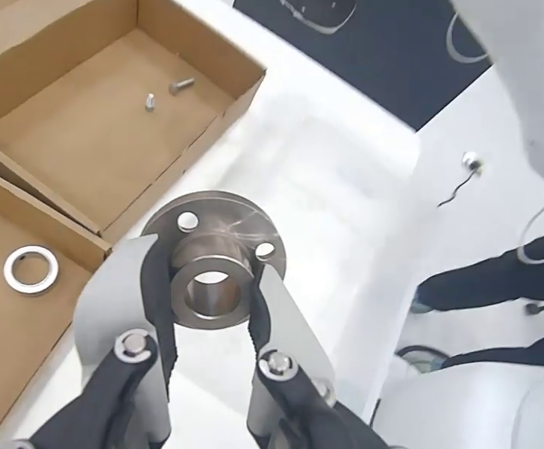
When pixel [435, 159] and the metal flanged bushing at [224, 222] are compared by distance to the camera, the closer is the metal flanged bushing at [224, 222].
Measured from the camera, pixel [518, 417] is 337 mm away.
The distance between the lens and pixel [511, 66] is 408 mm.
